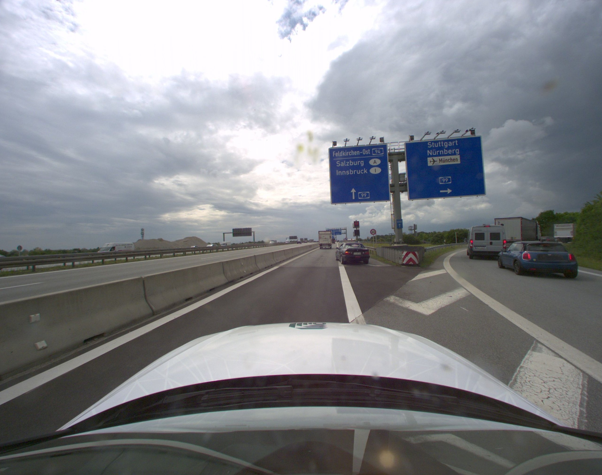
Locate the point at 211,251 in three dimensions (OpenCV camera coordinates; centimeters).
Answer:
(-1478, 221, 3802)

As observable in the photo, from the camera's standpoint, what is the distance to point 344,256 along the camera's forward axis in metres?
13.3

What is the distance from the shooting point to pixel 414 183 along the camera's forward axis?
21569 mm

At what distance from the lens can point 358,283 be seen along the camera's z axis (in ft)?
25.5

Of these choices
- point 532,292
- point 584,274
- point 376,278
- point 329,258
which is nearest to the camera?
point 532,292

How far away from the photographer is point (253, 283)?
8.31 metres

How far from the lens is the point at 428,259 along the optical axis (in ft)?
48.2

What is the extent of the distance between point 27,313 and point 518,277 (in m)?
13.3

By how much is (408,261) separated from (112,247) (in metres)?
49.1

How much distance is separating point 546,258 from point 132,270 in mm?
20007

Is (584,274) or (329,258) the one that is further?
(329,258)

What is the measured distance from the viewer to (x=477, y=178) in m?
20.9

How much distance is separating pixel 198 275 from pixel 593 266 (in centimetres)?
1895

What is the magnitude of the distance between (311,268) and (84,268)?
14.9 m

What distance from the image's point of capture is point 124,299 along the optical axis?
14.4 ft

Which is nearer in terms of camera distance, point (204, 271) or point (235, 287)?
point (204, 271)

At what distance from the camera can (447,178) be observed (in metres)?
21.2

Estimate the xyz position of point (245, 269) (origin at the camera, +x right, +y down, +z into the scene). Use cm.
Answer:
(-248, 141, 1024)

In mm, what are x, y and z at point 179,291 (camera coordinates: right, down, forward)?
(-3073, 1371, 5839)

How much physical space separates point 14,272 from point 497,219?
45.7m

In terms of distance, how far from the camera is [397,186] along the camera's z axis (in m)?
22.0

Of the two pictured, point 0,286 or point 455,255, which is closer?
point 0,286

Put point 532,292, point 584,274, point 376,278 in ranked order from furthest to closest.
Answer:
point 584,274 > point 376,278 > point 532,292
